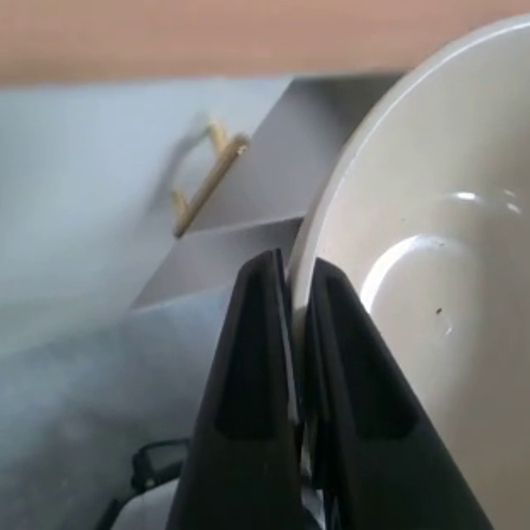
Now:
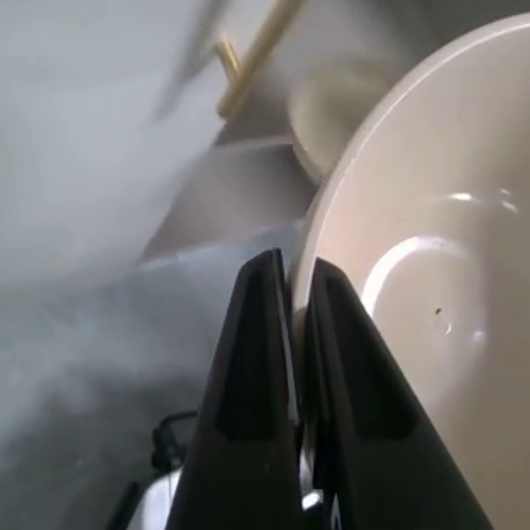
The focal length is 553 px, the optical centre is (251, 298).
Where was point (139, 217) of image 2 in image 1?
[121, 286]
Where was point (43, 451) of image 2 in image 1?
[40, 471]
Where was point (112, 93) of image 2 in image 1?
[88, 226]
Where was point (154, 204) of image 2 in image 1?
[133, 277]
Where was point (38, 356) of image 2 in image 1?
[39, 389]
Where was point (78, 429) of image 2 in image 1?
[71, 453]
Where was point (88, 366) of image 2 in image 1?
[83, 398]
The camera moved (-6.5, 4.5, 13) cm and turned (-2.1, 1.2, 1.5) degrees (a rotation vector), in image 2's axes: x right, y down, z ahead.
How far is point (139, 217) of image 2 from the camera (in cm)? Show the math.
Same point in image 1: (121, 286)
Lens distortion: small
Without the rotation = (121, 286) rotated by (2.1, -1.2, -1.5) degrees = (108, 269)
Shift in y = 269 − 217 = 52 px
Pixels from centre = 269 − 298 = -29 px
Depth = (focal length × move down − pixels from centre × move ahead) / shift = (553 × 4.5 − (-29) × 13) / 52 = (2488.5 − (-377)) / 52 = 2865.5 / 52 = 55.1 cm
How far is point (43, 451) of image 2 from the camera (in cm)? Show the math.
Same point in image 1: (40, 471)
Lens distortion: small
Without the rotation = (40, 471) rotated by (2.1, -1.2, -1.5) degrees = (33, 456)
Shift in x = 33 − 43 = -10 px
Pixels from centre = 33 − 251 = -218 px
Depth = (focal length × move right − pixels from centre × move ahead) / shift = (553 × (-6.5) − (-218) × 13) / (-10) = (-3594.5 − (-2834)) / (-10) = -760.5 / (-10) = 76.0 cm
